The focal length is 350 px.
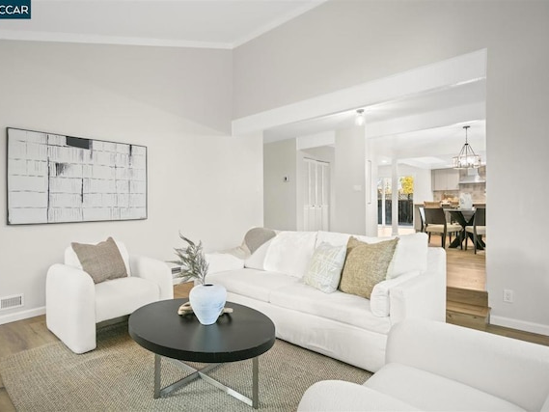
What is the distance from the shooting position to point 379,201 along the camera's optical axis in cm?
1229

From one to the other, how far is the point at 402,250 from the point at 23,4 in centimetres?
396

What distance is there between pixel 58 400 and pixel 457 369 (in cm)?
204

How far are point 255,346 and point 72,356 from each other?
1.58m

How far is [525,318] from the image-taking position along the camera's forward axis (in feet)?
9.86

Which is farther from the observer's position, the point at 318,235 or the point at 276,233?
the point at 276,233

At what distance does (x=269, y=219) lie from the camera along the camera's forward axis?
8446mm

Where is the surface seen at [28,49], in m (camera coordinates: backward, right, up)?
(-3.38, -2.43, 1.55)

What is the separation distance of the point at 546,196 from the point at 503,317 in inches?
43.0

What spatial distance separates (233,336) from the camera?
6.06 feet

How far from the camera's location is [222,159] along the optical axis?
207 inches

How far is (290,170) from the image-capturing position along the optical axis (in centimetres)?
809

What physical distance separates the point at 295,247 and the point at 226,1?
291 cm

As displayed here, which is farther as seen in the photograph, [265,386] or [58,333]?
[58,333]

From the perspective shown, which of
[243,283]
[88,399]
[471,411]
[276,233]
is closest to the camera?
[471,411]

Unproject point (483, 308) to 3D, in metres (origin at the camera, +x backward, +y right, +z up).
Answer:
(-3.22, 1.89, -0.92)

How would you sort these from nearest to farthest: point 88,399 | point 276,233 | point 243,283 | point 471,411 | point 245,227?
point 471,411 < point 88,399 < point 243,283 < point 276,233 < point 245,227

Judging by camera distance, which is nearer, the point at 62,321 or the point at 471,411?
the point at 471,411

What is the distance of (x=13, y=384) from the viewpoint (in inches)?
82.1

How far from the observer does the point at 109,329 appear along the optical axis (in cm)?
301

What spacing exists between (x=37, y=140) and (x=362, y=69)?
348 cm

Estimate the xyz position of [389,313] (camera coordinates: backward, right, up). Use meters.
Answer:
(-2.17, 0.70, -0.66)

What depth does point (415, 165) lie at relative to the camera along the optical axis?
11.0m
